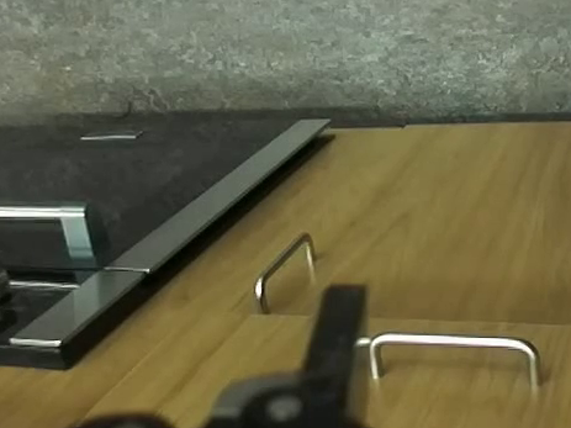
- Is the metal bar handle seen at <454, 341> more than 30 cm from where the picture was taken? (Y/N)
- Y
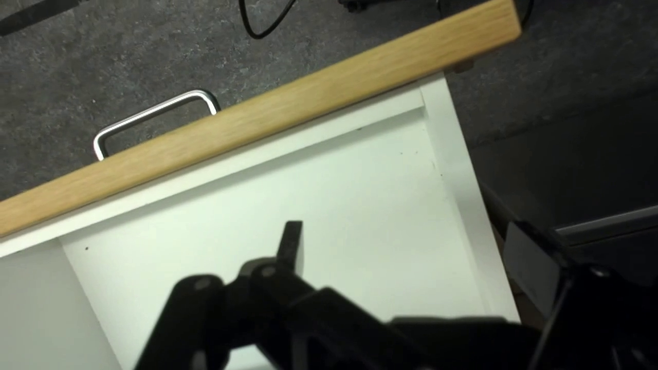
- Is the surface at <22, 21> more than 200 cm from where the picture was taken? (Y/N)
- N
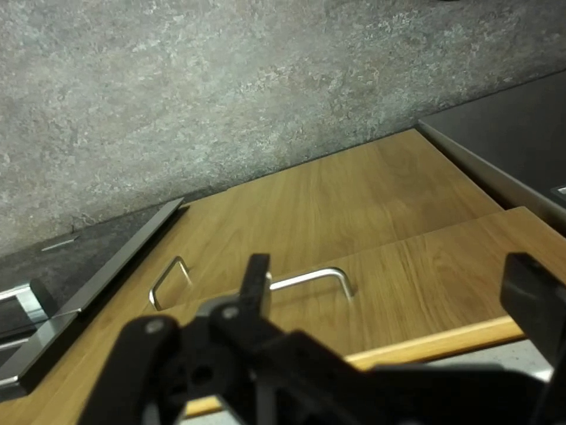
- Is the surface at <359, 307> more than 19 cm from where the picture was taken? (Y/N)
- Y
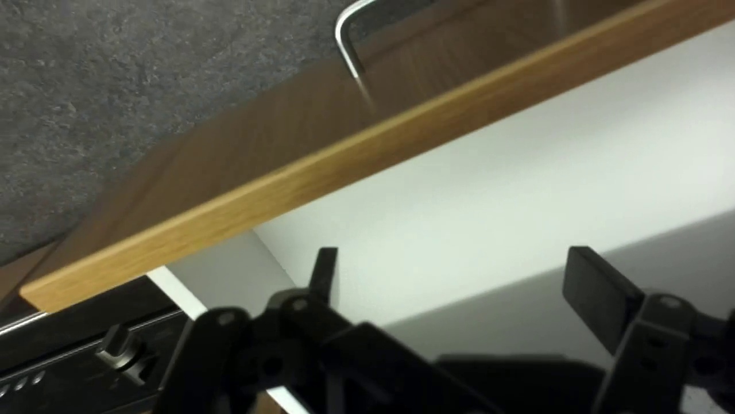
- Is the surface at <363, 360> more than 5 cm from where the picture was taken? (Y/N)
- Y
